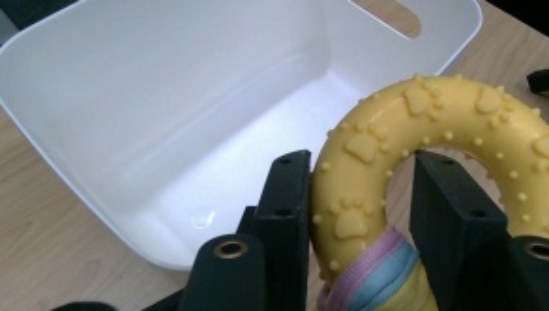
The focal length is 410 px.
1. Find the distance between the bin at pixel (x=113, y=57) and the camera.
A. 28.4 centimetres
B. 88.1 centimetres
C. 50.0 centimetres
A.
2. Please tell me the depth of the spot at pixel (x=411, y=60) as seen from the camera.
A. 20.1 centimetres
B. 33.0 centimetres
B.
3. depth of the spot at pixel (x=195, y=214)
A. 70.9 centimetres
B. 320.0 centimetres
C. 33.4 centimetres
D. 150.6 centimetres
C.
4. Hey, which is nearer the camera, the spot at pixel (x=514, y=195) or the spot at pixel (x=227, y=210)?
A. the spot at pixel (x=227, y=210)
B. the spot at pixel (x=514, y=195)
B.
5. Guess how far the spot at pixel (x=85, y=158) is from the lens.
A. 30.8 centimetres
B. 17.7 centimetres
A.
6. Tell me how far into the scene the spot at pixel (x=323, y=74) sits, measured from the camera.
A. 19.8 centimetres
B. 40.7 centimetres
B.
